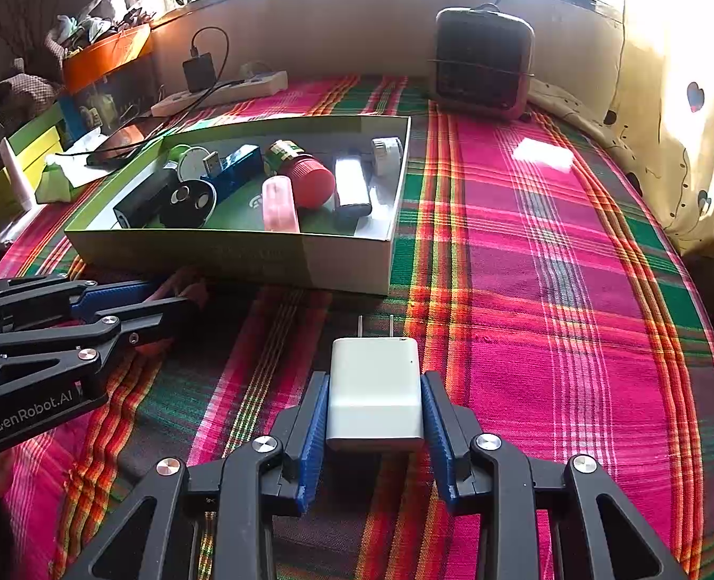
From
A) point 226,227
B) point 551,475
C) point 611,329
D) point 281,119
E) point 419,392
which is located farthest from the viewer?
point 281,119

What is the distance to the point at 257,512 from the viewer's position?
0.178ft

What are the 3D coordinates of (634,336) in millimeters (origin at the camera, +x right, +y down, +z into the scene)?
(152, 24, 129)

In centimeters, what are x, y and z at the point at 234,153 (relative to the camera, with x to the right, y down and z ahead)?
(-9.7, -10.7, 22.8)

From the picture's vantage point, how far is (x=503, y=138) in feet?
0.933

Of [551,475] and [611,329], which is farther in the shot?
[611,329]

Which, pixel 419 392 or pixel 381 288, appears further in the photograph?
pixel 381 288

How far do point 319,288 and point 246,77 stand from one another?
48.2cm

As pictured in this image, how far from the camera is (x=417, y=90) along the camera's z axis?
15.77 inches

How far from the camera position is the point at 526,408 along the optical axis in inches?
4.56

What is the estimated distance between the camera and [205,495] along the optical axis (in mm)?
62

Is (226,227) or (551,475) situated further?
(226,227)

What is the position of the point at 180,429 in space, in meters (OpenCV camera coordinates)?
(-0.078, 0.060, 0.118)

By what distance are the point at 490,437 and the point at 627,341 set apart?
121 millimetres

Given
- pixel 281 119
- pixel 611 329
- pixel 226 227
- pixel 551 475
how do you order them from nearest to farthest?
1. pixel 551 475
2. pixel 611 329
3. pixel 226 227
4. pixel 281 119

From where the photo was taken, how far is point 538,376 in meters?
0.124

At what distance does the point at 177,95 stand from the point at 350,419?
0.646m

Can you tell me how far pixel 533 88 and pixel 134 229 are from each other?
20.74 inches

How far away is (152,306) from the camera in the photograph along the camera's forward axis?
4.99 inches

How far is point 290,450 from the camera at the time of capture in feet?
0.250

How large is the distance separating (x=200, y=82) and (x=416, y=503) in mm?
629

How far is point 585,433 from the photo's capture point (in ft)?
0.340

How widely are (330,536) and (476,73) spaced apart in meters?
0.405
